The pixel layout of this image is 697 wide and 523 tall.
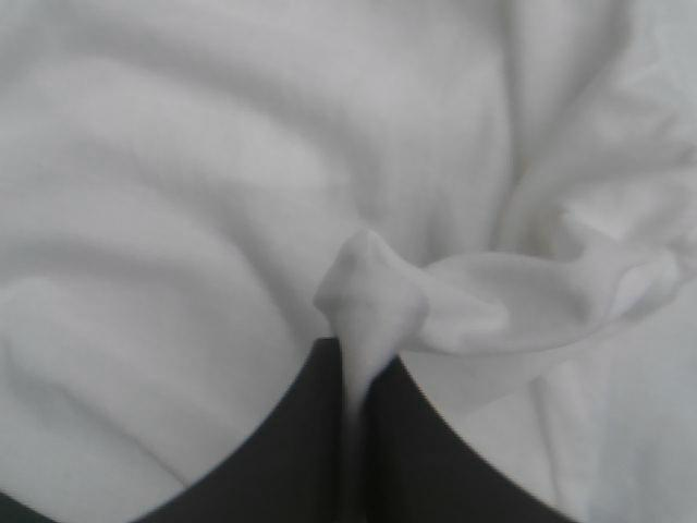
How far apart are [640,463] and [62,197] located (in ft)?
0.714

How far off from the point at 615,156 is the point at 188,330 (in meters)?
0.154

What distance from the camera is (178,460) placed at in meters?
0.204

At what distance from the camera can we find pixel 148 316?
0.663ft

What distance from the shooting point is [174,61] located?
189mm

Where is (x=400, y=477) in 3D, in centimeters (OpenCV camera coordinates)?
(0.7, 3.1, 6.9)

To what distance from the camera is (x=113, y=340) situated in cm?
20.6

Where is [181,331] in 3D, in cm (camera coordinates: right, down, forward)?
(-6.1, 3.5, 20.0)

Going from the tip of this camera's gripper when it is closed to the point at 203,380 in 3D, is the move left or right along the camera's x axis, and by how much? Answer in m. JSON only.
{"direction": "left", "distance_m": 0.054}

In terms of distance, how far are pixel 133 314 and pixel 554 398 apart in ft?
0.493

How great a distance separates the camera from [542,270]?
158 mm

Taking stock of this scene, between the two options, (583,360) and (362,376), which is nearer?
(362,376)

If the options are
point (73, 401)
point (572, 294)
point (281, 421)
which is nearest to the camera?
point (281, 421)

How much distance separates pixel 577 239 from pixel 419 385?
0.216 feet

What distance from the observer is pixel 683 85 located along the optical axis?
154mm

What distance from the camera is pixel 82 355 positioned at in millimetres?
209

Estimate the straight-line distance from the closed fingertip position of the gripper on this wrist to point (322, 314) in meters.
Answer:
0.064

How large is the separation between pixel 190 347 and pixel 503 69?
14.4 cm

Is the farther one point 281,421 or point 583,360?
point 583,360

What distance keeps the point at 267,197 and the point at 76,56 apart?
89 millimetres

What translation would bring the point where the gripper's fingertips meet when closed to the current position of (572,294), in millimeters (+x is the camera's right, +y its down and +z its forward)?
(63, -16, 32)

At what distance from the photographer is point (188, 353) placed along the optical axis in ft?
0.655

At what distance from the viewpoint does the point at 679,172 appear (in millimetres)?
156

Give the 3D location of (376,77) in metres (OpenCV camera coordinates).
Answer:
(0.009, -0.051, 0.174)

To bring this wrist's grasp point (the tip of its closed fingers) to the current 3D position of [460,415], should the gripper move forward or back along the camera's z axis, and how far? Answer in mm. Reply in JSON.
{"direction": "forward", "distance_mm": 49}

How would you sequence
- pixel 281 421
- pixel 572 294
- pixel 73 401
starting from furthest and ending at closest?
pixel 73 401 → pixel 572 294 → pixel 281 421

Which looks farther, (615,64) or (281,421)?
(615,64)
